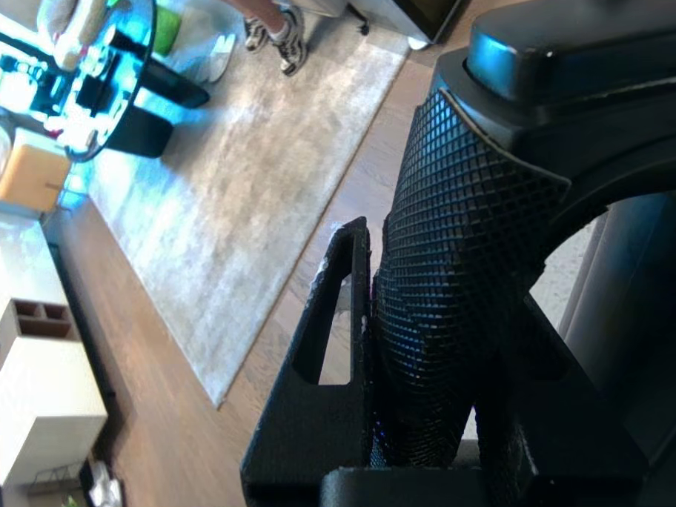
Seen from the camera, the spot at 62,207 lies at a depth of 3.88 m.
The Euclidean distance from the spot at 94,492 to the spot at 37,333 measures 0.93 m.
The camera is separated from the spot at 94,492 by 2.37 m.
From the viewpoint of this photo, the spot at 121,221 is 3.06 m away.
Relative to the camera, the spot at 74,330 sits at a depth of 2.87 m.
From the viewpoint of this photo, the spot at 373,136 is 1.71 m away.
